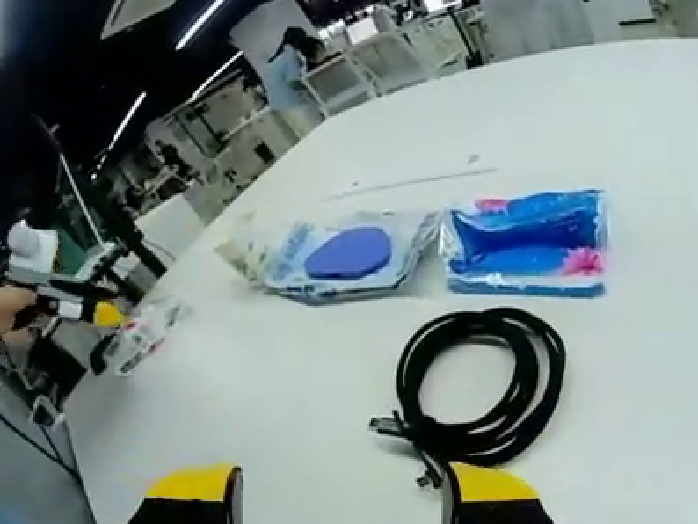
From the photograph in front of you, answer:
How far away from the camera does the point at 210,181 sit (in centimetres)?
476.6

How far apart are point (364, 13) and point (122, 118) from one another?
3801 mm

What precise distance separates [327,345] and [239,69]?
19.557 feet

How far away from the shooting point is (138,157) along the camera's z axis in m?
4.76

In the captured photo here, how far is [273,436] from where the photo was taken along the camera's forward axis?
26.3 cm

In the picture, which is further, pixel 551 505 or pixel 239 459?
pixel 239 459

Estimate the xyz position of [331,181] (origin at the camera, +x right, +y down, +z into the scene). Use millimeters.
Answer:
(-30, -144, 657)

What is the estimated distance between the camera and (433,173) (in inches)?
18.74

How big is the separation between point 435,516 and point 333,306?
0.745ft

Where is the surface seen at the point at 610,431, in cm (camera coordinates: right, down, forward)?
(13.9, 8.3, 14.3)

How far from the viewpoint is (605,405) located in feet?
0.51

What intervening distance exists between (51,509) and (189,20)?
17.796 ft

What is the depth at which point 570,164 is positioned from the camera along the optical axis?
1.103 ft

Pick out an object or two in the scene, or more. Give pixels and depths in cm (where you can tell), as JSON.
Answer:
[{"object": "coiled black cable", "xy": [477, 384]}, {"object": "crinkly blue pouch", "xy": [526, 240], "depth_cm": 26.8}]

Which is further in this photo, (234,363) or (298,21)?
(298,21)

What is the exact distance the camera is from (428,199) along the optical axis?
427 mm

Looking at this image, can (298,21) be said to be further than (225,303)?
Yes

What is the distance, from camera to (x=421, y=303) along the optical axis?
0.980 ft
